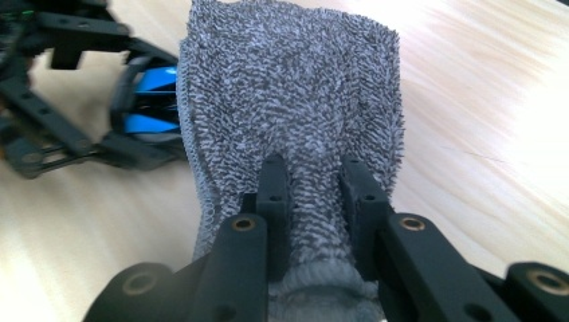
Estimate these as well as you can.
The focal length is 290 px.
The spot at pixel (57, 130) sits 14.7 cm from the camera.
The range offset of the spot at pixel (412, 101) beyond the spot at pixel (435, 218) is 3.8 cm.
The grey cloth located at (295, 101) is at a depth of 9.8 cm.
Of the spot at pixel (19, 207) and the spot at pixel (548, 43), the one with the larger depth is the spot at pixel (548, 43).
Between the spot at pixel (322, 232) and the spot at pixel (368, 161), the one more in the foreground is the spot at pixel (322, 232).
